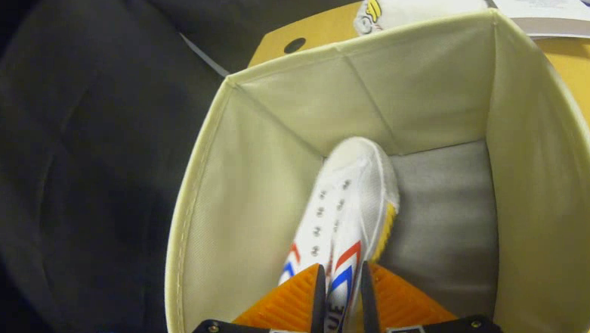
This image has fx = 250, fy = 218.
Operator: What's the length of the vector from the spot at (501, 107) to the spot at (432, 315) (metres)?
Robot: Around 0.155 meters.
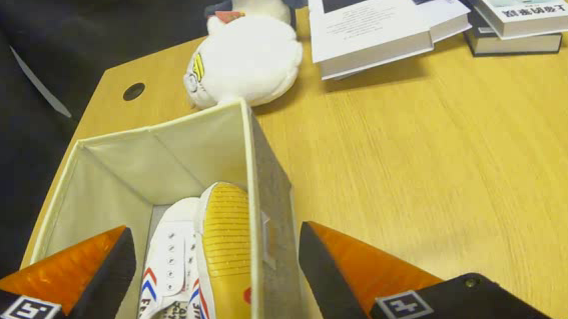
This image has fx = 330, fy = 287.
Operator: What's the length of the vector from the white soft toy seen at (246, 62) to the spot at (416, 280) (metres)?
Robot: Around 0.395 meters.
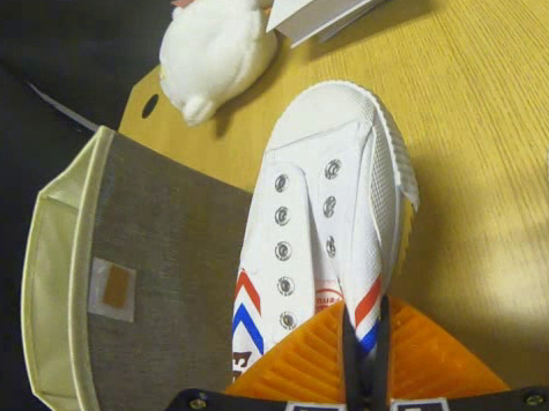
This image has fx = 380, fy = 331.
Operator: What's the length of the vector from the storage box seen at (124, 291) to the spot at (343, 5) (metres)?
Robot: Around 0.327 meters.
